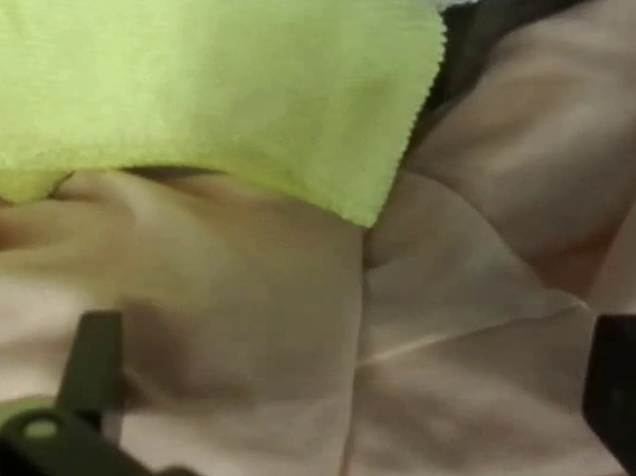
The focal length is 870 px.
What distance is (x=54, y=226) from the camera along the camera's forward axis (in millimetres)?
201

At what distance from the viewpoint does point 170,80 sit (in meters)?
0.175

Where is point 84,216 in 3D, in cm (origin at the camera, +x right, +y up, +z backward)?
(-5.4, 0.5, -19.8)

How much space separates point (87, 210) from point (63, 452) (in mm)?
101

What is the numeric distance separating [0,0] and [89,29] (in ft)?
0.067

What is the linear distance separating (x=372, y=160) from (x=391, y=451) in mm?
56

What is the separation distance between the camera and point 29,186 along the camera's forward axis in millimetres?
210

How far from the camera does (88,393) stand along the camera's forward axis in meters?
0.124

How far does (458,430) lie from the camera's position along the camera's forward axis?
175mm

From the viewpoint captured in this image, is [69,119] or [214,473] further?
[69,119]

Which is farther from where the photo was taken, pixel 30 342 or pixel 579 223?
pixel 579 223

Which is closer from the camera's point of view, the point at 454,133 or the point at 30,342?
the point at 30,342

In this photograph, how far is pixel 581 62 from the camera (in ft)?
0.718

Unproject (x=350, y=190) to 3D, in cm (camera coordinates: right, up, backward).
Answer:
(0.6, 0.9, -17.5)

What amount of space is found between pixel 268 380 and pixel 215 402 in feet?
0.037

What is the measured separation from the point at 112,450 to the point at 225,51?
0.087 m

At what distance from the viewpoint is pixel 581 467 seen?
17.3 cm

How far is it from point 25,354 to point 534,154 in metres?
0.123

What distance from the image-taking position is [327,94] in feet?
0.557

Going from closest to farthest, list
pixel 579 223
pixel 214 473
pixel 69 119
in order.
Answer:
pixel 214 473, pixel 69 119, pixel 579 223

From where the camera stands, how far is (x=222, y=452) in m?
0.163

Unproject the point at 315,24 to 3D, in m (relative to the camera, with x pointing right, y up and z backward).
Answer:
(-0.001, 0.040, -0.163)

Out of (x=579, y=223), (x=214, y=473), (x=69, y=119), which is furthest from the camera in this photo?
(x=579, y=223)
